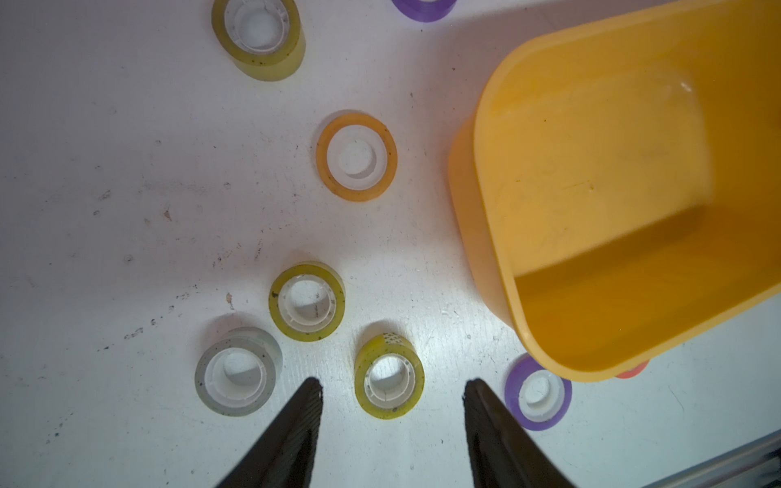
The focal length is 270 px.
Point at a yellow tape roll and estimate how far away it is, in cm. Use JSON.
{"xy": [389, 397], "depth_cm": 19.1}
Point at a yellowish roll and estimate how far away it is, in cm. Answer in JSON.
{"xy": [307, 329], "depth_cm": 17.5}
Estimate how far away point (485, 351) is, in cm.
21.0
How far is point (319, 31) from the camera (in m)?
0.180
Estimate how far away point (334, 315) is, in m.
0.174
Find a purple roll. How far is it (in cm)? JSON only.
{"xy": [549, 409], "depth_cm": 21.7}
